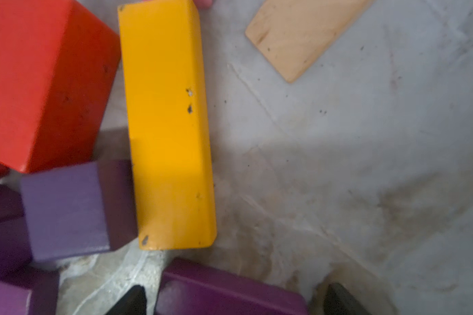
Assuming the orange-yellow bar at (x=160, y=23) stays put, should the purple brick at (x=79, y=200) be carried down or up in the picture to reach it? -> up
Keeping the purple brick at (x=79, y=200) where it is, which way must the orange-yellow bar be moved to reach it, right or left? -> left
